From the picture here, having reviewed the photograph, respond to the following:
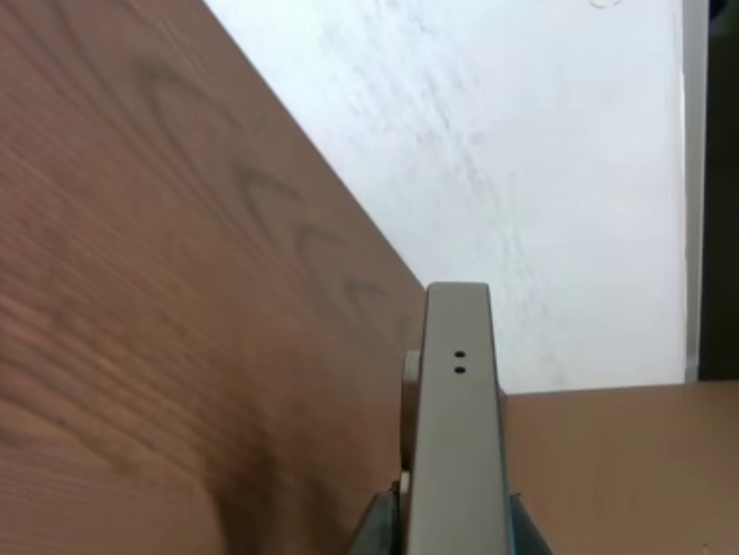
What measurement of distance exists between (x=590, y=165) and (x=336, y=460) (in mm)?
398

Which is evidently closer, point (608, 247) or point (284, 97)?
point (284, 97)

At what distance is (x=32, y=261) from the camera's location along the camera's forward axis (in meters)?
0.37

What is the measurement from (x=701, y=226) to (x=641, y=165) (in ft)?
0.65

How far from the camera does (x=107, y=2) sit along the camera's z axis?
43.8cm

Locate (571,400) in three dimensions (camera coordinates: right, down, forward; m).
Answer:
(0.402, 0.246, 1.206)

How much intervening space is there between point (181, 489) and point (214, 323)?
0.12m

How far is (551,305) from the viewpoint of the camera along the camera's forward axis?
35.95 inches

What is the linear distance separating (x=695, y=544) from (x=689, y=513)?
0.170 feet

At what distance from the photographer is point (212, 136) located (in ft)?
1.69

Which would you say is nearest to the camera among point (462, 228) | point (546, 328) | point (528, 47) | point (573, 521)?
point (528, 47)

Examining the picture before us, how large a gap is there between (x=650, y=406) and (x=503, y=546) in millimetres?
1200

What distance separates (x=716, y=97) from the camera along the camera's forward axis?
2.034 ft

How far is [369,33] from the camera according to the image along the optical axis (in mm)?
530

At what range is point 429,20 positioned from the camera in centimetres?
50.9

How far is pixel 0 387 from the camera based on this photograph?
345 millimetres

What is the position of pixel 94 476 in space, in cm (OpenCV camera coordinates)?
(-15.7, 11.6, 38.6)

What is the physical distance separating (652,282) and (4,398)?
2.452ft

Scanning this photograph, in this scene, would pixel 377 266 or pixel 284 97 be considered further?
pixel 377 266

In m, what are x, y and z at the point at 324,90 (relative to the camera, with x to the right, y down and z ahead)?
(-0.038, -0.170, 0.596)

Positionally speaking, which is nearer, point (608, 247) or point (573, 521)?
point (608, 247)

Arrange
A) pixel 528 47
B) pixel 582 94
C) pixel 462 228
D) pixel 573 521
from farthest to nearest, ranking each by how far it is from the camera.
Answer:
pixel 573 521 > pixel 462 228 > pixel 582 94 > pixel 528 47

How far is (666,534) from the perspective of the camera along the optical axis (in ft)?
3.33
